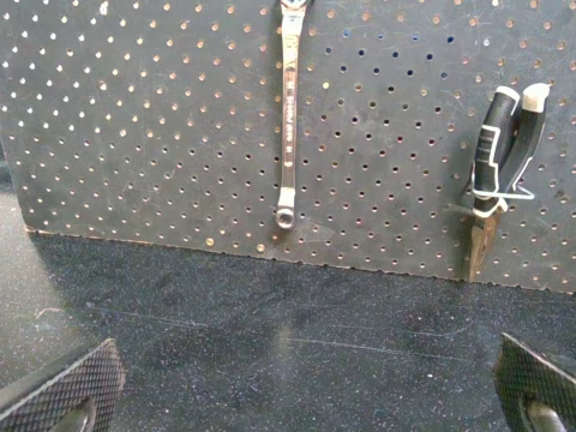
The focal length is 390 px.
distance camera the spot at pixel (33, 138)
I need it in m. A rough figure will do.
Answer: 0.38 metres
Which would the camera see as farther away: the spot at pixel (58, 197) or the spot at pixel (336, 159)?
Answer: The spot at pixel (58, 197)
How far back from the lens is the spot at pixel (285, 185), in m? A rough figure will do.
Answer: 0.35 metres
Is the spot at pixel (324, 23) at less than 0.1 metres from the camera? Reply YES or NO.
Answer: NO
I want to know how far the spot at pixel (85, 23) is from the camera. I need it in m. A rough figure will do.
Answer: 0.32 metres
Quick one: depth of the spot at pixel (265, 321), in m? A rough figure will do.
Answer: 0.32 metres
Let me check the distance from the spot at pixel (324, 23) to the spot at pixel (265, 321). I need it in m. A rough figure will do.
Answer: 0.24 metres
